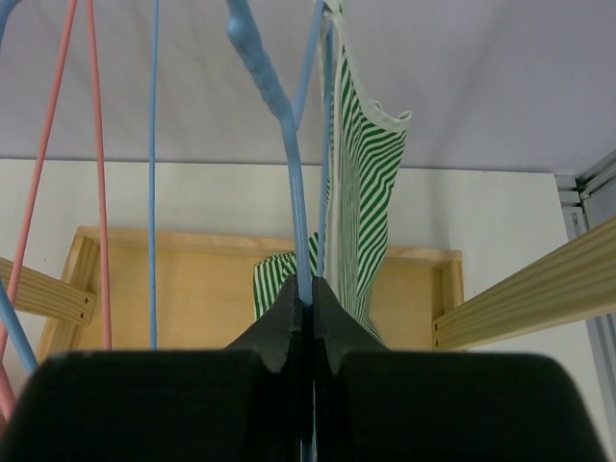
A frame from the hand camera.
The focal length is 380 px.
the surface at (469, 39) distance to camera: 40.2 centimetres.
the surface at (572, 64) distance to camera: 42.9 centimetres.
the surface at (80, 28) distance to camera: 40.5 centimetres.
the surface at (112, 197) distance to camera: 63.8 centimetres.
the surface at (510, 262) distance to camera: 58.4 centimetres.
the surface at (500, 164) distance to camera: 63.0 centimetres.
